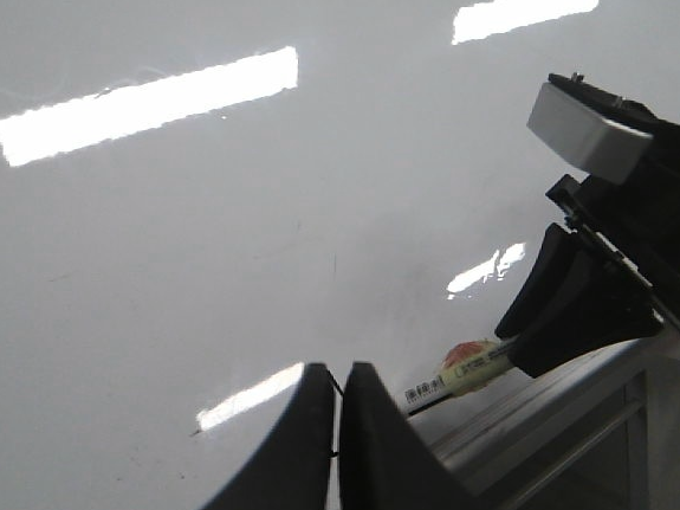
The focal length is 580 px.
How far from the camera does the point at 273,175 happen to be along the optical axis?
15.01 inches

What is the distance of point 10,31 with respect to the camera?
1.140 ft

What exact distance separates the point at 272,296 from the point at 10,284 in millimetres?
139

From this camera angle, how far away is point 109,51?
365 mm

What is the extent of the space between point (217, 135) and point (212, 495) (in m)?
0.212

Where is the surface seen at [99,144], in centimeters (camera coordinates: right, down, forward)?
(-14.2, -6.5, 34.4)

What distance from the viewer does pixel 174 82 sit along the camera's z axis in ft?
1.230

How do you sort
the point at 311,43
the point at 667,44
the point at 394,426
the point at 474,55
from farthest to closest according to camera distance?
the point at 667,44, the point at 474,55, the point at 311,43, the point at 394,426

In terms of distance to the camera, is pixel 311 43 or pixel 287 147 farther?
pixel 311 43

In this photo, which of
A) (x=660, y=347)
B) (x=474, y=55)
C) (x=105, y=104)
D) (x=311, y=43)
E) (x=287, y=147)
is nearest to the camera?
(x=105, y=104)

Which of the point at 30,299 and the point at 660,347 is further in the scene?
the point at 660,347

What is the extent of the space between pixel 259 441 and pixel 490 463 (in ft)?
0.524

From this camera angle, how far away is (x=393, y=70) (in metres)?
0.448

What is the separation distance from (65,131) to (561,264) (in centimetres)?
28.8

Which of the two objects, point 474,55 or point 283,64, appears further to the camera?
point 474,55

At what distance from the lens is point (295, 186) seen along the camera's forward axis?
38.5 centimetres

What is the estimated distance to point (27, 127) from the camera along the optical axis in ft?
1.089

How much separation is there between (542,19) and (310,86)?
0.843 ft

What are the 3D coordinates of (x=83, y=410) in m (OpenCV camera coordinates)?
(-0.129, 0.078, 0.297)

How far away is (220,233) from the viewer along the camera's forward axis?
1.164 feet

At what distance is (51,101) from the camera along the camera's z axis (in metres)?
0.342

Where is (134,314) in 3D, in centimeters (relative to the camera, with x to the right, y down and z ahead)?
(-11.3, 3.2, 32.1)

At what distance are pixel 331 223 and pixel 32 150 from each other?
181 millimetres
